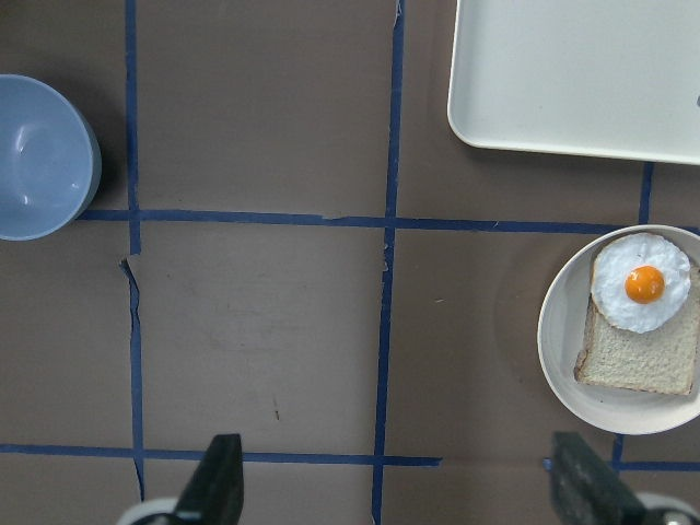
<question>Which side of the bread at (652, 361) is its near side to the gripper, left or right, as the camera sees it?</question>
<answer>left</answer>
<question>If the next step is backing off from the bread at (652, 361), which way, right or left in the camera image, should the gripper head?</question>
<answer>left</answer>
<question>Assuming x increases rightward, does the plate at (618, 410) have a smaller x-coordinate than the image's centre pixel?</question>
<answer>no</answer>
